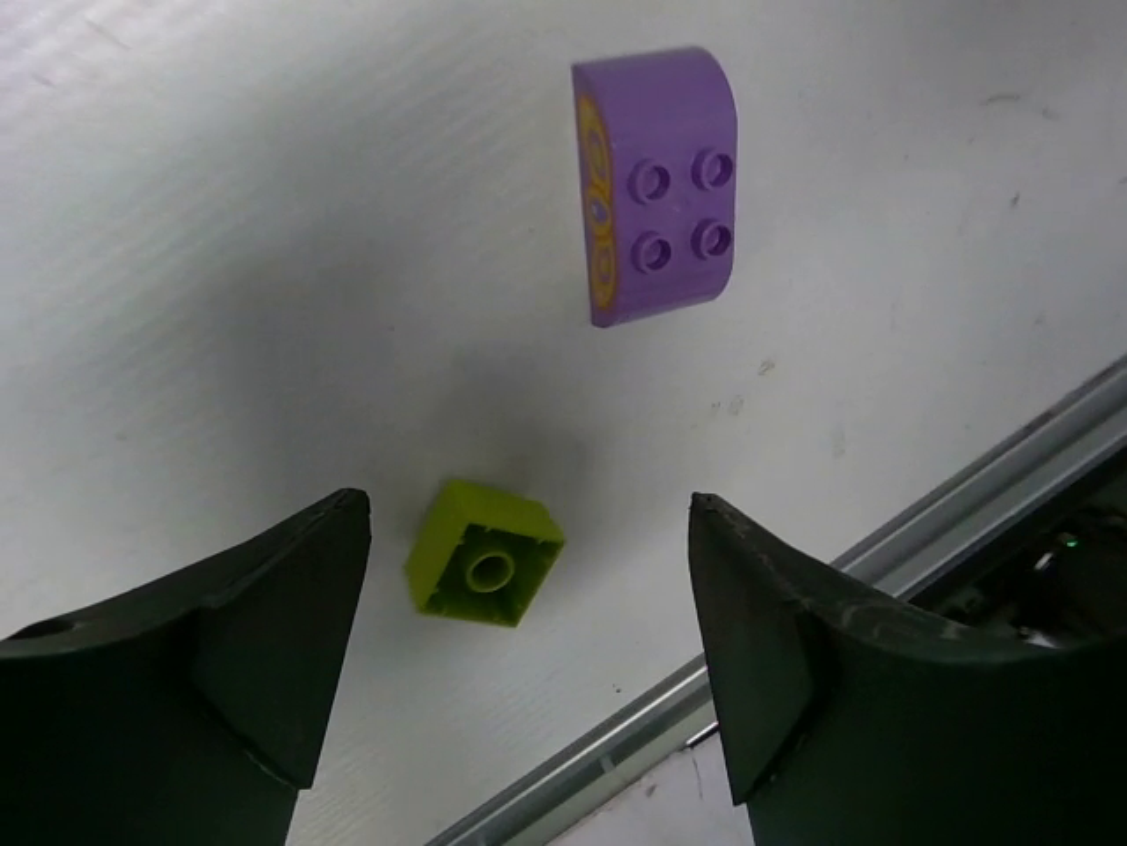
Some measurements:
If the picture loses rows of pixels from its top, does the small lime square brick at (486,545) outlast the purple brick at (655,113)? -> yes
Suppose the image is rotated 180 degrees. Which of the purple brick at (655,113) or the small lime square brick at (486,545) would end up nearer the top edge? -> the small lime square brick
